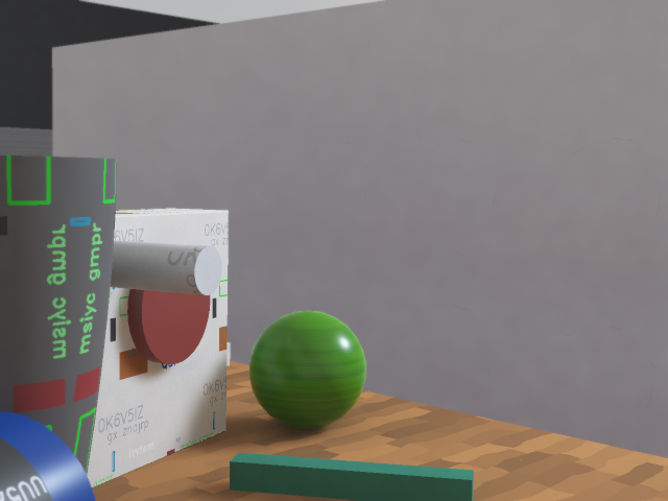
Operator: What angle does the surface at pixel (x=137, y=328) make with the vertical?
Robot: about 15 deg
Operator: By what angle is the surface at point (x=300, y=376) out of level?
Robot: about 86 deg
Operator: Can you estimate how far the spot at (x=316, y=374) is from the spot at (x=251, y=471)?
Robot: about 7.2 cm
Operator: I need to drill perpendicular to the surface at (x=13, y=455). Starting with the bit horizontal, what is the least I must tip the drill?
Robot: about 55 deg
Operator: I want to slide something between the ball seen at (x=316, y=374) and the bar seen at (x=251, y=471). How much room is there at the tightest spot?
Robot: about 5.6 cm
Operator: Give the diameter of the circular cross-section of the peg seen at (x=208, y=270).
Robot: about 1.7 cm
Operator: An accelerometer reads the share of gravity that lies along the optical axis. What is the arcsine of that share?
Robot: about 5 deg
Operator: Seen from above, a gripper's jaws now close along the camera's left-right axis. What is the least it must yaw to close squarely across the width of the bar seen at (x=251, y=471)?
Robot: about 79 deg
